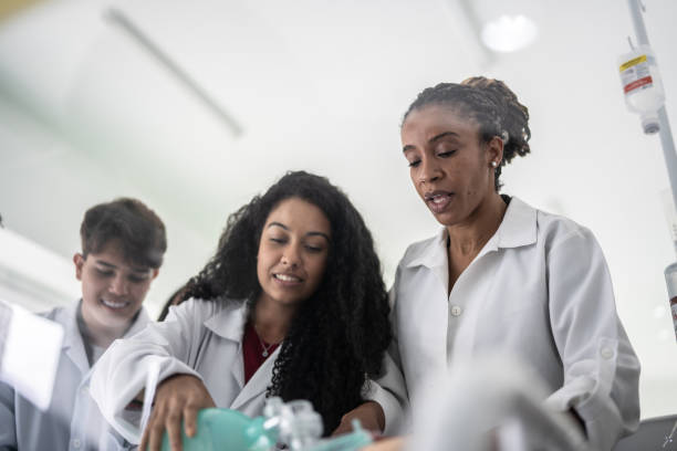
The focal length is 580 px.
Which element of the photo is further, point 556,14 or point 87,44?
point 87,44

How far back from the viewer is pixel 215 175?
1.52m

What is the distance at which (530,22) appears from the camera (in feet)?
4.21

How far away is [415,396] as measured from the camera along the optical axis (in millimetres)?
1029

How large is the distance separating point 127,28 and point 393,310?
1.03 m

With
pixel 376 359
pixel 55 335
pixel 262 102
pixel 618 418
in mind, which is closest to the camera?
pixel 618 418

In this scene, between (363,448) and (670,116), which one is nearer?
(363,448)

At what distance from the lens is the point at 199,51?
152 cm

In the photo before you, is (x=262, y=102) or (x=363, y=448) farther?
(x=262, y=102)

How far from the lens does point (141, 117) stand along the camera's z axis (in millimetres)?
1549

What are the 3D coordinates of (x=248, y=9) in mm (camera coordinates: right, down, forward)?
(-238, -571, 1535)

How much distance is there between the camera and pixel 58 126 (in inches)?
59.7

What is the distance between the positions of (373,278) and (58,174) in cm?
87

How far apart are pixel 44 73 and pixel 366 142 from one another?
0.87 metres

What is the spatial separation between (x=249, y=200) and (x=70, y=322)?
1.57ft

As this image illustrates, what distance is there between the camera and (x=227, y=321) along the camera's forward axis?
3.72 feet

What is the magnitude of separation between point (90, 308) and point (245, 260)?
1.17 ft

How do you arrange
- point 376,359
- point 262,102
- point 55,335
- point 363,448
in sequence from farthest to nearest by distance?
1. point 262,102
2. point 55,335
3. point 376,359
4. point 363,448

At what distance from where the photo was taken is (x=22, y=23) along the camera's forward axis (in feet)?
5.04

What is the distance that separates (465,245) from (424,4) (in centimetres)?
63

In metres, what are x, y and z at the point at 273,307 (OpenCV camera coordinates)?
(-0.13, 0.17, 1.17)

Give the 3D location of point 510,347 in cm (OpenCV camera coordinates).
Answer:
(28, 20, 95)

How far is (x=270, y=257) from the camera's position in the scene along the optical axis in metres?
1.11
